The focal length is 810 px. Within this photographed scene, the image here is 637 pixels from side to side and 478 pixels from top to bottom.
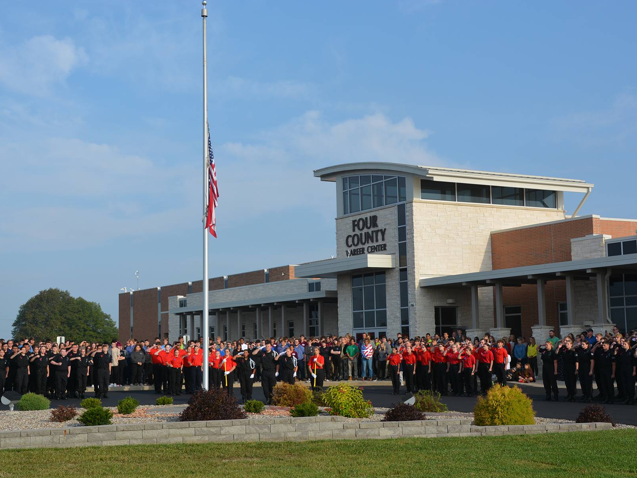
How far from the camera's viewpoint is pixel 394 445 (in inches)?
477

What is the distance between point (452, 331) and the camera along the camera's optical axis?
36.6 m

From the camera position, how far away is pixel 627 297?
30.6 metres

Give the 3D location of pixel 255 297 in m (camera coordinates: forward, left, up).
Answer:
(53.32, 4.18, -3.84)

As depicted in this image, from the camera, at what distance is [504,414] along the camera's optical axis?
13.5m

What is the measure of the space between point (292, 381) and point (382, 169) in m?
16.0

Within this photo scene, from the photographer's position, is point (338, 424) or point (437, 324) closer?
point (338, 424)

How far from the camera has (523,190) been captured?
3867 cm

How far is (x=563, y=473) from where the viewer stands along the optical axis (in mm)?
9812

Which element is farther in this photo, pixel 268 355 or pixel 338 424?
pixel 268 355

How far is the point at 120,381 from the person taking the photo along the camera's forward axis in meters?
27.9

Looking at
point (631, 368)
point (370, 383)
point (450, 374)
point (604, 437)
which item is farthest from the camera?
point (370, 383)

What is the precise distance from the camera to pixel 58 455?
11382 mm

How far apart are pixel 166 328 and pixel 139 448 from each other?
5353cm

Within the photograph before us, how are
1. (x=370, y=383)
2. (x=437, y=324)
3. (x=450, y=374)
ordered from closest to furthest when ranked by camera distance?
1. (x=450, y=374)
2. (x=370, y=383)
3. (x=437, y=324)

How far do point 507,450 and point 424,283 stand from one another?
2429cm

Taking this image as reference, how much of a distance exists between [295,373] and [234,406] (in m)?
15.6

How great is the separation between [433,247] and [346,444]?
2465 centimetres

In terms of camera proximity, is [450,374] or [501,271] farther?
[501,271]

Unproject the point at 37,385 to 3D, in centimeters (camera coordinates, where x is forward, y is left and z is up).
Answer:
(2388, 832, -432)

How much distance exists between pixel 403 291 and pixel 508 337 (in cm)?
835

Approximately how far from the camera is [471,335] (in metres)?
34.1

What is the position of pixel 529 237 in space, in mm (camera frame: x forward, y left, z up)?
(35643, -9354, 70)
